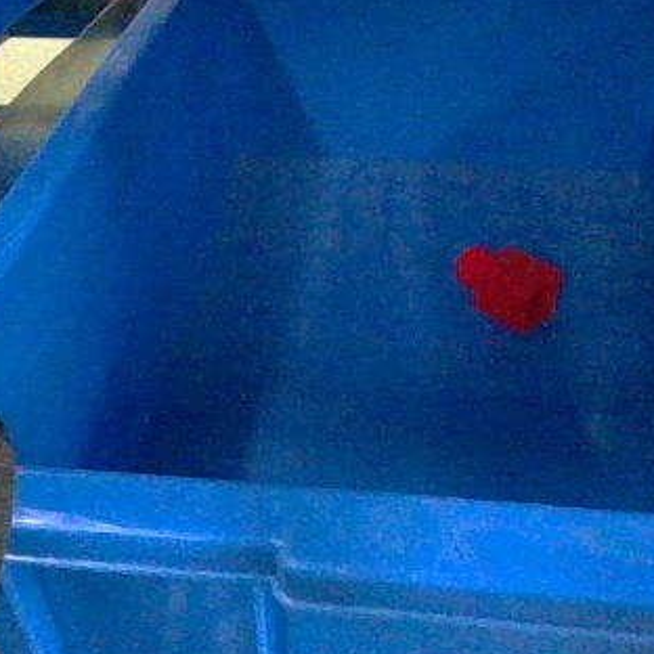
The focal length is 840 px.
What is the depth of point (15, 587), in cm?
21.0
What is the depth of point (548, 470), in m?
0.419
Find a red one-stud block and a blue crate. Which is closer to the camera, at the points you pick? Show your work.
Red one-stud block: pixel (516, 286), depth ≈ 48.1 cm
Blue crate: pixel (330, 510), depth ≈ 18.9 cm
Comparison: 18.9 < 48.1
Answer: blue crate
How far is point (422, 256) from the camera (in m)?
0.560
